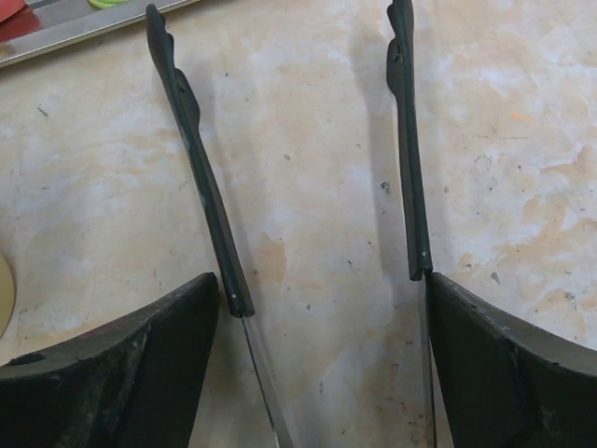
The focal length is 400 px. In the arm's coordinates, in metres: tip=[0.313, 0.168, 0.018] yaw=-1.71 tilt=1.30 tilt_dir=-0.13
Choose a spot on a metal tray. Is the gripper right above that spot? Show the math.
Metal tray: pixel (60, 22)
Spot straight below the gripper: (322, 286)
Error right in the picture ≈ -0.135 m
Error up in the picture ≈ 0.134 m
Picture right, in the arm's axes = (cos(yaw), sin(yaw)) = (cos(-1.71), sin(-1.71)) = (-0.139, -0.990)
Picture up, in the arm's axes = (-sin(yaw), cos(yaw)) = (0.990, -0.139)
Move = error right × picture right + error up × picture up = -0.135 × (-0.139, -0.990) + 0.134 × (0.990, -0.139) = (0.151, 0.115) m
Target = tip + move = (0.313, 0.168) + (0.151, 0.115) = (0.464, 0.283) m
Distance to move = √(0.151² + 0.115²) = 0.190 m
Lined up (within 0.02 m)? 0.190 ≥ 0.02, so no
